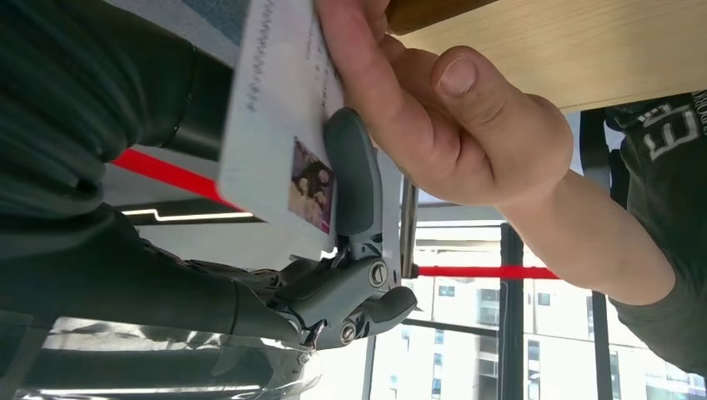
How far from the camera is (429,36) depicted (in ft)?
1.325

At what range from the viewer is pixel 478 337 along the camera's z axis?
3.290 meters

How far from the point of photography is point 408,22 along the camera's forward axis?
0.201 m

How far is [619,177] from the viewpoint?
0.823 m

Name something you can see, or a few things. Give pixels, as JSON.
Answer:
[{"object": "white ID card", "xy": [276, 142]}]
